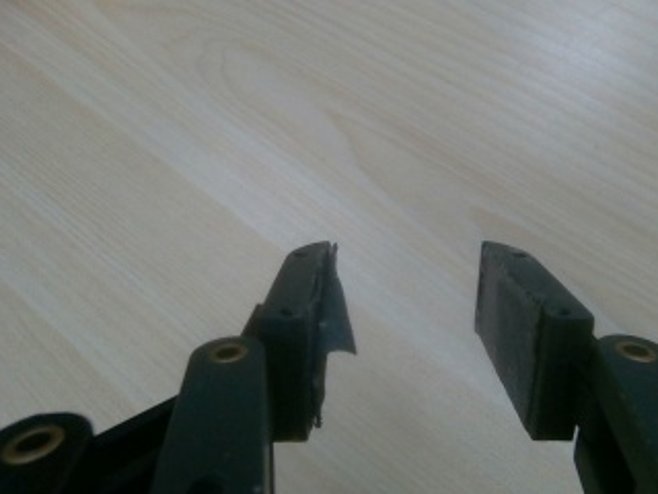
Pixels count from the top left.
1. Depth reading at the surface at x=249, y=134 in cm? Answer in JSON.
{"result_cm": 21.9}
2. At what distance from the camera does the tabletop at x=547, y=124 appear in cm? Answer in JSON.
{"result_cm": 21.0}
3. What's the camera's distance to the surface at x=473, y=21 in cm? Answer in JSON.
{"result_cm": 23.9}
